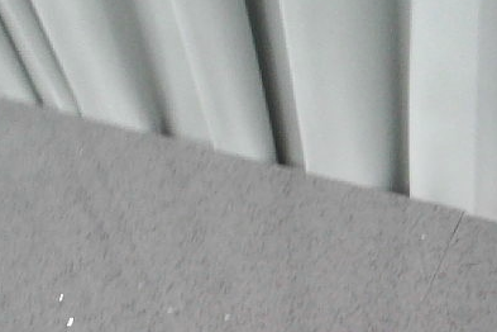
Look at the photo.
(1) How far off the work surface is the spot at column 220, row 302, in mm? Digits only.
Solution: 0
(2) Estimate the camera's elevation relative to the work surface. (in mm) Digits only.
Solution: 425
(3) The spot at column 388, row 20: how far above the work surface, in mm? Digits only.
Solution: 165
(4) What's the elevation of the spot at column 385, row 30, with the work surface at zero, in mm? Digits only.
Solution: 158
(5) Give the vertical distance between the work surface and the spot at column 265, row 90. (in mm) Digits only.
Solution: 75
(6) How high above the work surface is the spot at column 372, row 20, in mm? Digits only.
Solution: 169
